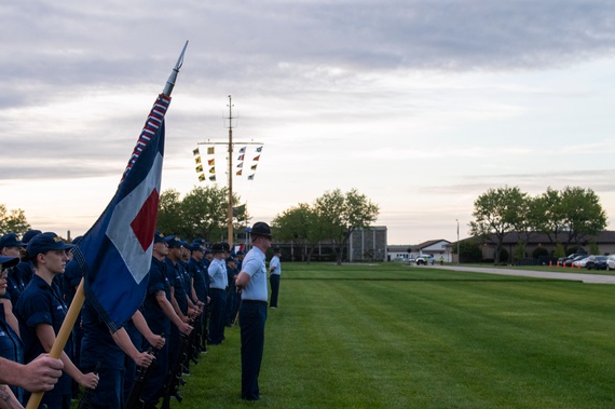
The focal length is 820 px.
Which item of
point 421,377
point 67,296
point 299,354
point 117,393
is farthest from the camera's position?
point 299,354

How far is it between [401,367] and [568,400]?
12.8ft

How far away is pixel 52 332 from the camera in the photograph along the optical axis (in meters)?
6.33

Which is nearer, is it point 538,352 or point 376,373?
point 376,373

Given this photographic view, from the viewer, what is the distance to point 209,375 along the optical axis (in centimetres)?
1424

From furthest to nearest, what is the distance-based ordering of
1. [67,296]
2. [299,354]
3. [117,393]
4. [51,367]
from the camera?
[299,354], [67,296], [117,393], [51,367]

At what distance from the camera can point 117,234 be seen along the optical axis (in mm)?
4364

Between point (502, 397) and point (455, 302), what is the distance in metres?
21.2

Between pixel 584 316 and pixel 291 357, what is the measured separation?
13.0 metres

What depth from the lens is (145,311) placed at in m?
11.2

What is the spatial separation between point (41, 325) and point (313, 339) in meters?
13.5

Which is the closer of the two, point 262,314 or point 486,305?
point 262,314

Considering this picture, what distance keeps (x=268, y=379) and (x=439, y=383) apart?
278 cm

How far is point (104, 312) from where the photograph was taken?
14.0 feet

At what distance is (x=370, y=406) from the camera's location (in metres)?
11.2

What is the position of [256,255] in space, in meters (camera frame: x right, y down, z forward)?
(-0.71, 0.70, 11.30)

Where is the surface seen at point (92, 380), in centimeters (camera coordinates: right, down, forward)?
(-169, 138, 639)

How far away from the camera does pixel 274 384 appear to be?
12935 mm

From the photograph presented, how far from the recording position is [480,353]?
663 inches

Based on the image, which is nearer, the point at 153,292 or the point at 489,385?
the point at 153,292

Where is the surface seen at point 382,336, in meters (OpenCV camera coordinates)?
(1.85, 3.26, 20.29)

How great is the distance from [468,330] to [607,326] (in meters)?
4.02

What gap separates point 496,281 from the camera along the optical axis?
55.2 m
